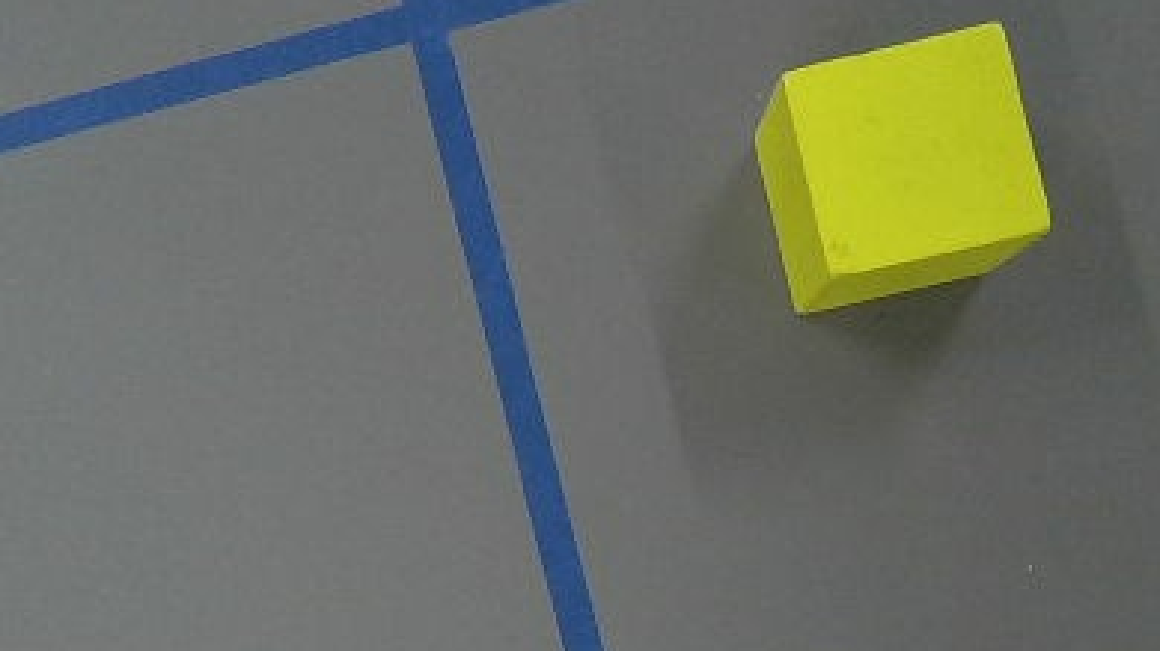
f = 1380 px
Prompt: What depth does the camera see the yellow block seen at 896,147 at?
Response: I'd say 31.1 centimeters.

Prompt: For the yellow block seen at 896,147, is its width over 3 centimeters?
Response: yes

